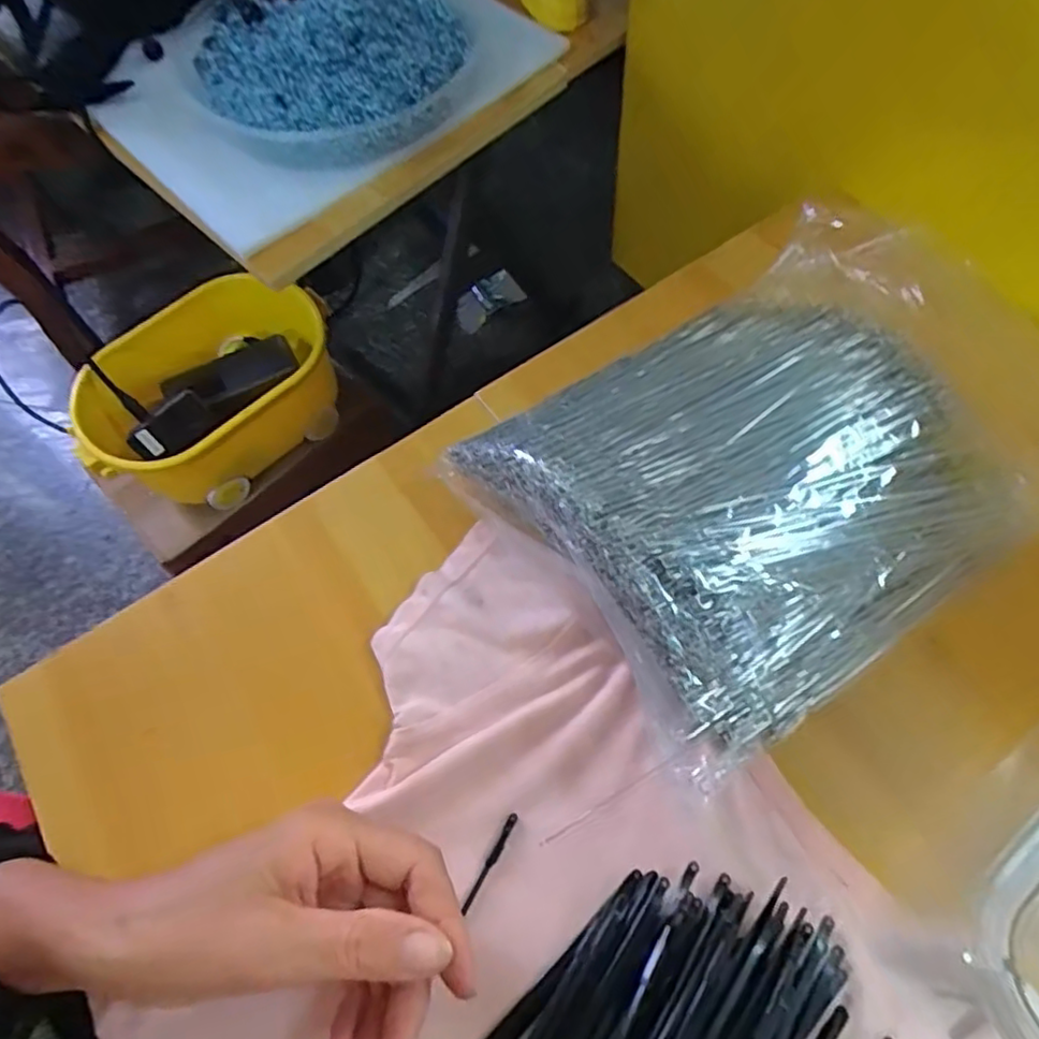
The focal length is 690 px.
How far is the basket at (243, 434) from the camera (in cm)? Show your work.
Edge pixels: (70, 392), (337, 392)
Actual span ~ 25.9 cm
Apparent span = 337 - 70 = 267 px
Depth = focal length * actual span / apparent span = 690 * 25.9 / 267 = 66.9 cm
